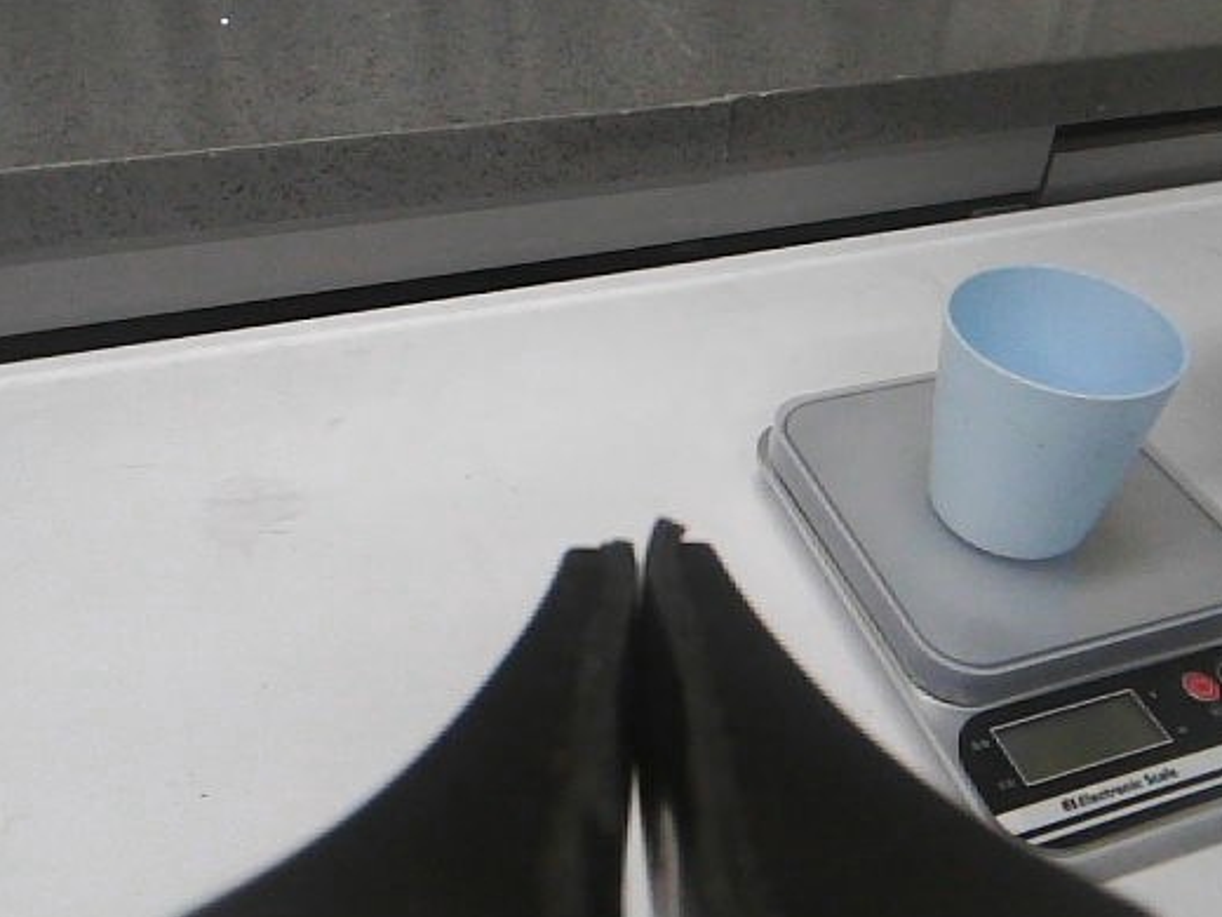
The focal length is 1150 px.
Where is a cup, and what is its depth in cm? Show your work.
Pixel: (1061, 365)
Opposite edges: (956, 532), (1098, 277)
Span in pixels = √((1098 − 956)² + (532 − 277)²) = 292 px
Actual span ≈ 10.2 cm
Distance = focal length × actual span ÷ span in pixels = 1150 × 10.2 ÷ 292 = 40.2 cm
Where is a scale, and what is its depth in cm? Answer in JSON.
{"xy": [1117, 699], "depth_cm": 38.1}
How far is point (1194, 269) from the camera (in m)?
0.64
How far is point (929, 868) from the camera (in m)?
0.06
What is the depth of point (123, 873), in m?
0.34
